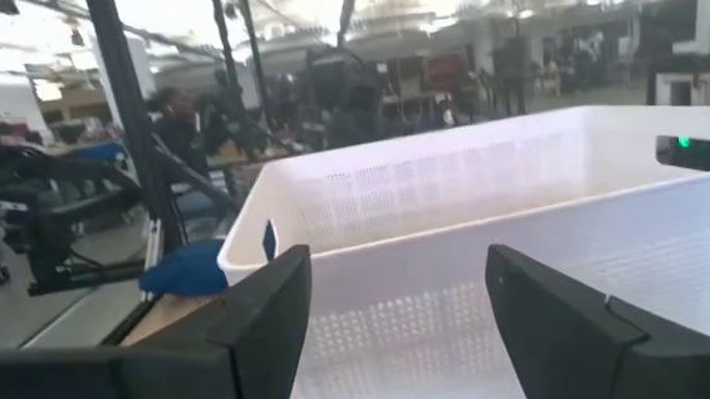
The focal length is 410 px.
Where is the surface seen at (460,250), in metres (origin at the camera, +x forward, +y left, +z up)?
(0.165, -0.043, -0.021)

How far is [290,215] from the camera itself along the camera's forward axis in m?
0.423

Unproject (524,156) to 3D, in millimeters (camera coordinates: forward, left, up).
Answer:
(471, -199, 51)

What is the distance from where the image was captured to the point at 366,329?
0.565 feet

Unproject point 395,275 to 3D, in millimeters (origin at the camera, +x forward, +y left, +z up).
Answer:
(163, -16, -31)

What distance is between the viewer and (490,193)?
1.568 ft

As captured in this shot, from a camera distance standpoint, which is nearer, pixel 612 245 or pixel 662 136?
pixel 612 245

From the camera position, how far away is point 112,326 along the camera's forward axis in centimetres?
64.2

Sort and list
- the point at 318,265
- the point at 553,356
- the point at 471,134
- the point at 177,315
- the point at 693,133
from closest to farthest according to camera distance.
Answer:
1. the point at 553,356
2. the point at 318,265
3. the point at 693,133
4. the point at 471,134
5. the point at 177,315

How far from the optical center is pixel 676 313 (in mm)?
199

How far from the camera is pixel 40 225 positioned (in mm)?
811

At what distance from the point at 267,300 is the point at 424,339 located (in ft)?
0.402

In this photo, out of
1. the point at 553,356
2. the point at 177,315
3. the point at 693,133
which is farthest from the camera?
the point at 177,315

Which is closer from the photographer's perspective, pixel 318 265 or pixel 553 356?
pixel 553 356

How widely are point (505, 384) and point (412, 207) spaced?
11.46 inches

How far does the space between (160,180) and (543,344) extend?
79.6 centimetres

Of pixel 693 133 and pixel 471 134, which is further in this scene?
pixel 471 134

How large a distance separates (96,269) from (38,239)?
12.0 centimetres

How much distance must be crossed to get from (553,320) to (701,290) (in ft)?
0.605

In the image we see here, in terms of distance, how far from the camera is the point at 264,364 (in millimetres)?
70

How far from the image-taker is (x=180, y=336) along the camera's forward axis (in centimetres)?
6.1

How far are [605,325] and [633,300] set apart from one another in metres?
0.166

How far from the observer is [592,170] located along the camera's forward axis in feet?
1.522
